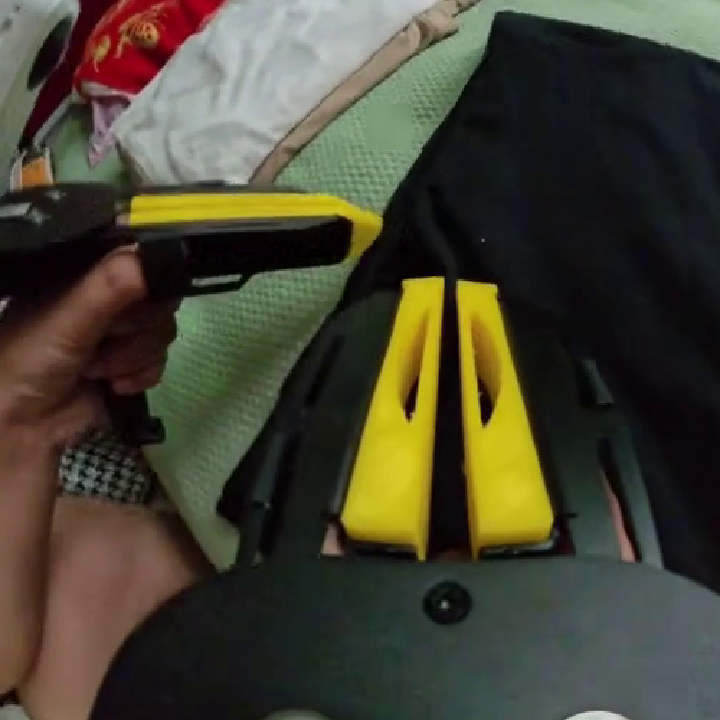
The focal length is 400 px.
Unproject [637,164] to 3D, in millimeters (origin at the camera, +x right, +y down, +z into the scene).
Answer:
(146, -104, 163)

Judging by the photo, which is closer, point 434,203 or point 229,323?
point 434,203

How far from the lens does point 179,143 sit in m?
0.313

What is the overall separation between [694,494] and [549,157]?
0.188 meters

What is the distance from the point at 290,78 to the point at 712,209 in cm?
31.7

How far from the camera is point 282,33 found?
0.980 feet

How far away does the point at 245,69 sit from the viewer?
302 millimetres

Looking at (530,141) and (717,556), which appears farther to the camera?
(530,141)

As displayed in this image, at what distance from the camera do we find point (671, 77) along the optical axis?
0.527 feet

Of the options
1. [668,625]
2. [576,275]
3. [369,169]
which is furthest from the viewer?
[369,169]

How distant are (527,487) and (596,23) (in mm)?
352

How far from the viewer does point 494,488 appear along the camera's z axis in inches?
2.58

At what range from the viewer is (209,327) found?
0.289 m

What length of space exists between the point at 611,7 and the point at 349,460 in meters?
0.391

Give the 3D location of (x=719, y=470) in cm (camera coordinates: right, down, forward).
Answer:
(14.1, 5.3, 11.8)

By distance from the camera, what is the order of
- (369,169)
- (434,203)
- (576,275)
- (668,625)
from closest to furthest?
(668,625) < (576,275) < (434,203) < (369,169)

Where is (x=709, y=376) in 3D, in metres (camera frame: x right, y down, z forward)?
(0.145, 0.013, 0.128)

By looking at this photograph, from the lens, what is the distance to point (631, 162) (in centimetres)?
16.5

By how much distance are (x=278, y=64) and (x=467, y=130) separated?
0.195 meters

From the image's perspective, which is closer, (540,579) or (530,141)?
(540,579)

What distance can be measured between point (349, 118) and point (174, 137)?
0.552 ft

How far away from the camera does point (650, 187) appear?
0.157 metres

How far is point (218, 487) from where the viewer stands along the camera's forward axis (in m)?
0.245
